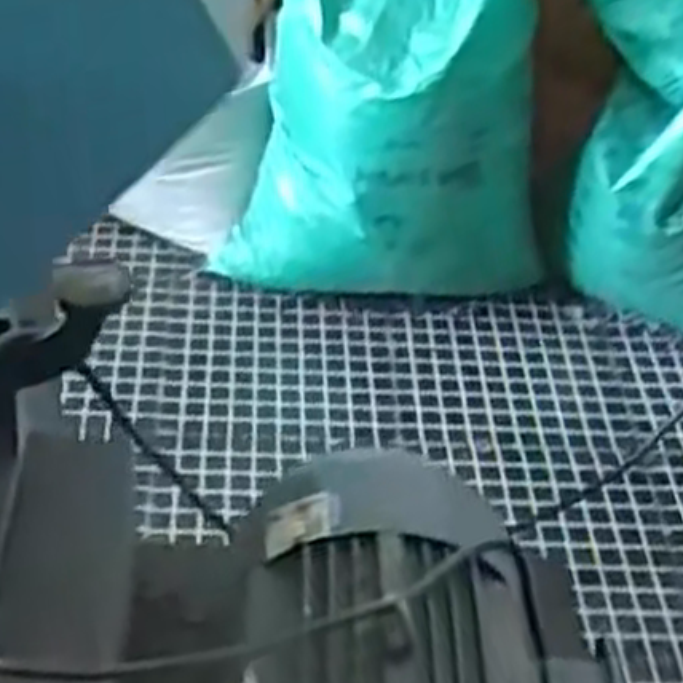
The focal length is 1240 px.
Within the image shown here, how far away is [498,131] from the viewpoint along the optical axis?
4.978 ft

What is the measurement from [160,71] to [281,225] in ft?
3.671

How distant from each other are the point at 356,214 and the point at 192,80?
1.038 m

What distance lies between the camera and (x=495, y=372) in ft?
5.477

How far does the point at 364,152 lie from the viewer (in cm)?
152.5

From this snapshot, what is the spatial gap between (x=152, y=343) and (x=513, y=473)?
49.7 centimetres

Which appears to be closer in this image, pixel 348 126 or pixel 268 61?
pixel 348 126

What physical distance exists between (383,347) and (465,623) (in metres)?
0.865

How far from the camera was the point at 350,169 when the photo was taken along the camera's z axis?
1.542 m

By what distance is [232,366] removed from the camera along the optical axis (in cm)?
163.4

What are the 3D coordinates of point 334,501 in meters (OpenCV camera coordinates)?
(-0.005, 0.112, 0.882)

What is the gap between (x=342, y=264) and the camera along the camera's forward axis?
164.9cm

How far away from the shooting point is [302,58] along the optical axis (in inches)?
62.52

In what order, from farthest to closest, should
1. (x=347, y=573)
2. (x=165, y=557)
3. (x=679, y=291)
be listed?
(x=679, y=291)
(x=165, y=557)
(x=347, y=573)

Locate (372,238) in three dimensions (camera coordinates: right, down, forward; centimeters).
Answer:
(4.0, -13.4, 161.6)

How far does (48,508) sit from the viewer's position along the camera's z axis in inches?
35.93

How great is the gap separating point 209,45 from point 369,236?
1.082m

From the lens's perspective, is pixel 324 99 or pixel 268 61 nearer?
pixel 324 99

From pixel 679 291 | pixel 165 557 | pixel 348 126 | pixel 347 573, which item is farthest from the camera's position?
pixel 679 291

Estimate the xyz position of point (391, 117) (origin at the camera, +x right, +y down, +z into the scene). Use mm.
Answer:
(61, -271, 1491)

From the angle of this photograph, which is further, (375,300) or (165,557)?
(375,300)

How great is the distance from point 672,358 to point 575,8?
504 millimetres

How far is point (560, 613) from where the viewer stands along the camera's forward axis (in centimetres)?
139.2
